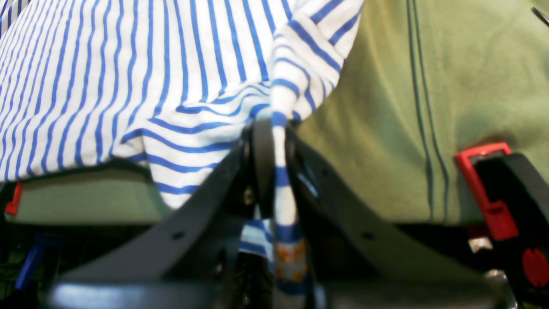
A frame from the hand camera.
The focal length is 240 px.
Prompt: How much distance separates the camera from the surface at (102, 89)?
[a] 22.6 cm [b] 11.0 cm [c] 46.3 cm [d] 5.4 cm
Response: [a]

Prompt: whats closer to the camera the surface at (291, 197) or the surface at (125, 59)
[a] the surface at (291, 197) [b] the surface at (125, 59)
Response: [a]

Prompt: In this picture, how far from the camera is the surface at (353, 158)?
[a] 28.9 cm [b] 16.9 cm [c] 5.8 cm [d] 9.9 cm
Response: [b]

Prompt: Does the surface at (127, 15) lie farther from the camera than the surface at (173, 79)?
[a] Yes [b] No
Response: [a]

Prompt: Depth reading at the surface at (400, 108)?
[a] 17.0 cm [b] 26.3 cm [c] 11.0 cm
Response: [a]

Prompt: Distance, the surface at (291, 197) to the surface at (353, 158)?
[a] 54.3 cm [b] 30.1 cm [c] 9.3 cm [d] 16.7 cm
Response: [c]

